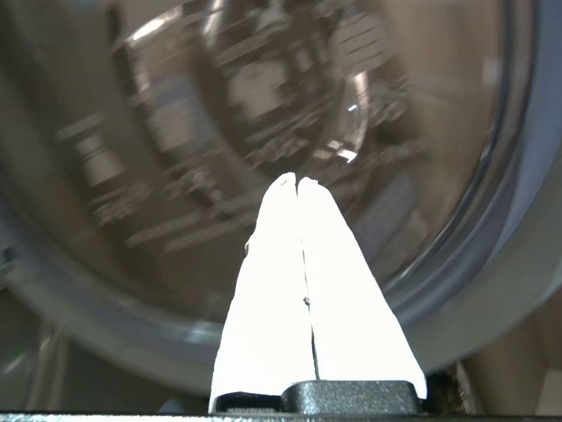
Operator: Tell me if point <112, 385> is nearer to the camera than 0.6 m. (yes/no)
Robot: Yes.
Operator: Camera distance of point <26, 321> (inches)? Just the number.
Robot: 15.1
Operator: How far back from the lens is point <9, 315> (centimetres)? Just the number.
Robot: 37.4
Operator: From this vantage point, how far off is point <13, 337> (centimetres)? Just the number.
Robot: 37.5
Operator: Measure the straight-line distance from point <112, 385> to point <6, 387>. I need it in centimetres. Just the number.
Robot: 10.7
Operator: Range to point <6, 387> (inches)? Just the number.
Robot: 14.4
